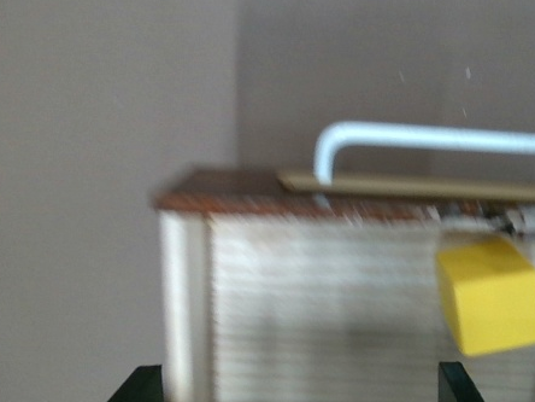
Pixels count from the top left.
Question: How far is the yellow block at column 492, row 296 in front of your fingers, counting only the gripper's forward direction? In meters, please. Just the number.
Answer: 0.09

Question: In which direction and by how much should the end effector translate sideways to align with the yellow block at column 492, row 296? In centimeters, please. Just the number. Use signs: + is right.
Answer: 10

